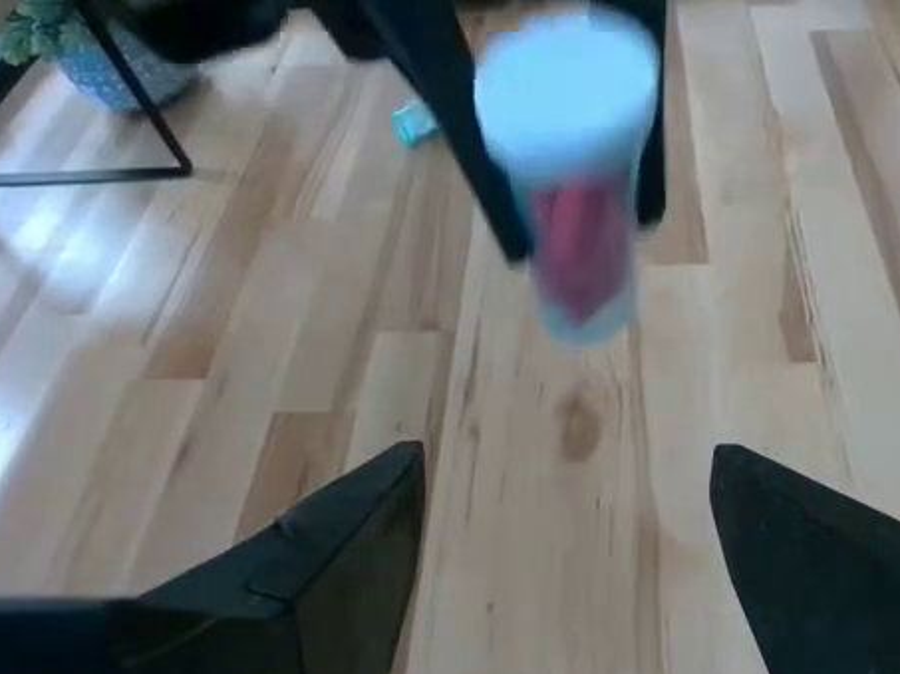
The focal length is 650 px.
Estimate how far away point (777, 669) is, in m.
0.086
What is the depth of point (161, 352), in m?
0.353
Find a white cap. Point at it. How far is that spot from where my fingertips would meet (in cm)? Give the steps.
Where the fingertips would meet: pixel (583, 476), depth ≈ 11.0 cm
White cap: pixel (569, 70), depth ≈ 9.0 cm
Ahead = object depth − fingertip depth = 9.0 − 11.0 = -2.0 cm
Right of the fingertips ≈ -0.4 cm
Down from the fingertips ≈ -6.0 cm
Straight-line distance = √(ahead² + right² + down²) = √((-2.0)² + (-0.4)² + (-6.0)²) = 6.3 cm
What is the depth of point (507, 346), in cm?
32.9
